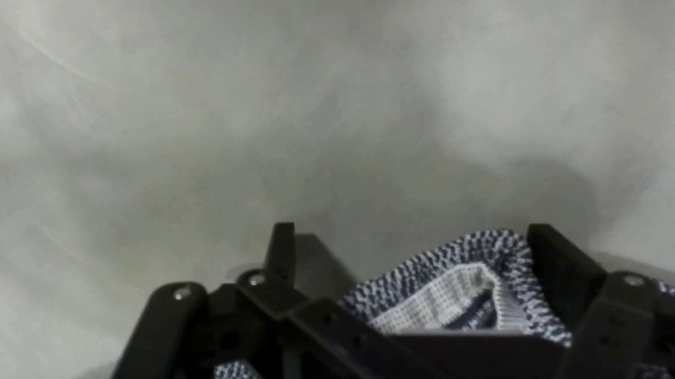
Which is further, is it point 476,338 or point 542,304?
point 542,304

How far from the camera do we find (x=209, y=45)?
160mm

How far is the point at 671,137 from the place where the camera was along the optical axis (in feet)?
0.54

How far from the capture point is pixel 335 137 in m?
0.16

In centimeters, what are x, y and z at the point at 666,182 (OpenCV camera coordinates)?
(13.0, -0.3, 16.8)

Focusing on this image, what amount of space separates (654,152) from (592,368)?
0.425 feet

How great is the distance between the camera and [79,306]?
172 mm

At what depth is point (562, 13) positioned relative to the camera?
160 millimetres

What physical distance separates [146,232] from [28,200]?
49 mm

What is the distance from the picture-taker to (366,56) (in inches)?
6.33

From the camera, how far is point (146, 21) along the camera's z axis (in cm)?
15.8

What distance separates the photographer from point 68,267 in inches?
6.70

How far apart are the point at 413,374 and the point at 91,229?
0.15m

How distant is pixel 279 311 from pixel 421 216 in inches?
3.40

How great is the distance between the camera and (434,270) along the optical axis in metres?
0.16

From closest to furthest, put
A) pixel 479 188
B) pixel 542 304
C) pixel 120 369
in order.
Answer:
pixel 120 369
pixel 542 304
pixel 479 188

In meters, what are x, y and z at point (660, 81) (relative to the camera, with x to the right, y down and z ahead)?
(0.124, -0.041, 0.163)

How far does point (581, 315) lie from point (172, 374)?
114 mm

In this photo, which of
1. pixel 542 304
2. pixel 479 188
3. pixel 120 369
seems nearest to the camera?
pixel 120 369

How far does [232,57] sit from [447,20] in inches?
3.26

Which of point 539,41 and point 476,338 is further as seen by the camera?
point 539,41

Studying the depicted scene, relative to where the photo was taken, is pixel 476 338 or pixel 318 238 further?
pixel 318 238

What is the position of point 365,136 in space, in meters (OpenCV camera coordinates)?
(0.011, -0.021, 0.164)
